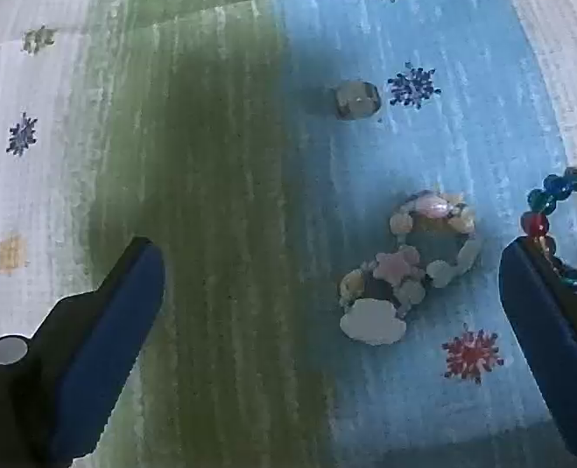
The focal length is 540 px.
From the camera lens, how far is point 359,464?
0.593ft

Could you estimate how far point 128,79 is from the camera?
0.798 ft

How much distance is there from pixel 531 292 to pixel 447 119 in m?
0.134

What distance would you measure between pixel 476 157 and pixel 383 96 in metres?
0.048

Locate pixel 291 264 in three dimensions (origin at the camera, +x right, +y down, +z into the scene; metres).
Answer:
(0.001, 0.012, 0.208)

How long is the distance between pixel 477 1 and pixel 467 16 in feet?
0.036

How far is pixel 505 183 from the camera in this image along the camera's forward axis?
20.5 cm

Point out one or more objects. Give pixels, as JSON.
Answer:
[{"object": "small glassy ring", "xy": [357, 101]}]

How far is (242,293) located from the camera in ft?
0.675

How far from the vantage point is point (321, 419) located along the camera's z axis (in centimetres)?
18.7

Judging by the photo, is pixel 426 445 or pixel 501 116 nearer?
pixel 426 445

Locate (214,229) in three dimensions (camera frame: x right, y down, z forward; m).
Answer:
(-0.029, -0.001, 0.215)

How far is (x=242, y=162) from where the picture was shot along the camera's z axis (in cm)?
22.4

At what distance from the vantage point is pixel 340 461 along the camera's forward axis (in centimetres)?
18.2

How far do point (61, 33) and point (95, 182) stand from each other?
3.78 inches

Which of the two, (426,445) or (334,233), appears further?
(334,233)

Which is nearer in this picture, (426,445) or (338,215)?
(426,445)

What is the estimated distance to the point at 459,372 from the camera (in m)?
0.188
